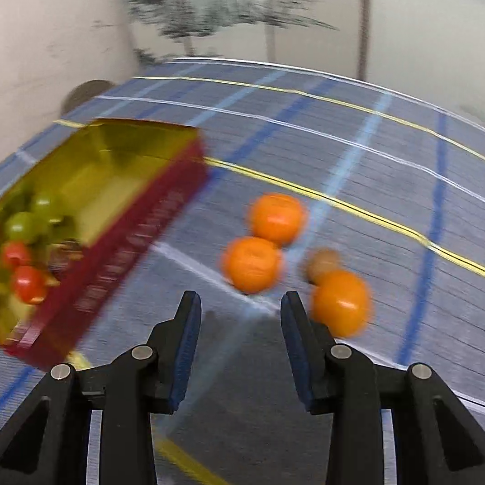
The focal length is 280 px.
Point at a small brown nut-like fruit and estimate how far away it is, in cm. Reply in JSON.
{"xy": [323, 260], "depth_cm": 16.8}
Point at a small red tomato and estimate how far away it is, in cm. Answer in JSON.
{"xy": [29, 280], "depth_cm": 17.0}
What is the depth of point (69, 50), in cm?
116.4
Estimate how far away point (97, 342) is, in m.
0.163
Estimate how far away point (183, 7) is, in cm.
103.9
